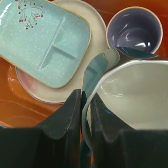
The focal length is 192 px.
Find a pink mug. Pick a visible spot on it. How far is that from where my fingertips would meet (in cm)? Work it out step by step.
Where the fingertips would meet: pixel (85, 95), depth ≈ 14.9 cm
Pink mug: pixel (135, 29), depth ≈ 36.1 cm
Ahead = object depth - fingertip depth = 36.1 - 14.9 = 21.2 cm
Right of the fingertips ≈ 9.1 cm
Down from the fingertips ≈ -10.0 cm
Straight-line distance = √(ahead² + right² + down²) = √(21.2² + 9.1² + (-10.0)²) = 25.1 cm
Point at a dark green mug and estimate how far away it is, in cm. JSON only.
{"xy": [155, 97], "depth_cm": 15.9}
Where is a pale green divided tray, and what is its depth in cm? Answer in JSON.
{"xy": [38, 34], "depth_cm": 36.6}
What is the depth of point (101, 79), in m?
0.12
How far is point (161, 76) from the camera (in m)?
0.14
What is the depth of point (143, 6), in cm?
31.4
